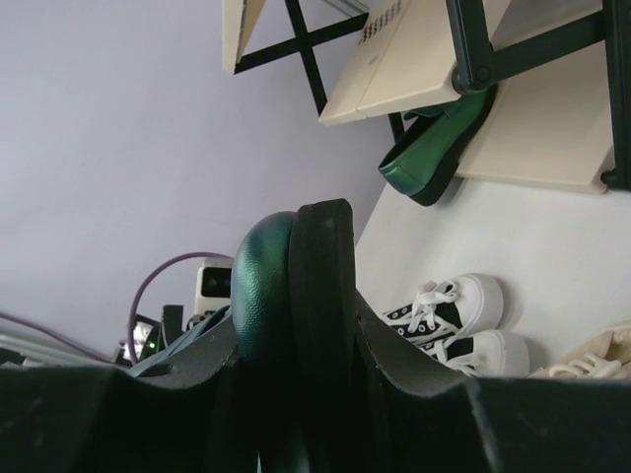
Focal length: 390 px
- closer one? the spot at pixel <551, 197> / the spot at pixel <219, 327>
Tell me briefly.
- Should be the spot at pixel <219, 327>.
- Measure the spot at pixel <551, 197> to the spot at pixel <204, 371>, straight line. Tell me briefly.
- Best guess: 517 mm.
- Is the spot at pixel <545, 47> farther from the camera than the spot at pixel <245, 281>, or is it the other way around? Tell me briefly.
- The spot at pixel <545, 47> is deeper.
- How far from the camera would you say the spot at pixel <310, 216> is? Tell me briefly.
- 90 mm from the camera.
- I'd like to know which is nearer the camera: the spot at pixel <522, 308> or the spot at pixel <204, 371>. Tell me briefly.
- Should be the spot at pixel <204, 371>.
- Any idea how far the spot at pixel <522, 308> is from the spot at pixel <219, 327>? Tell me briefly.
- approx 446 mm
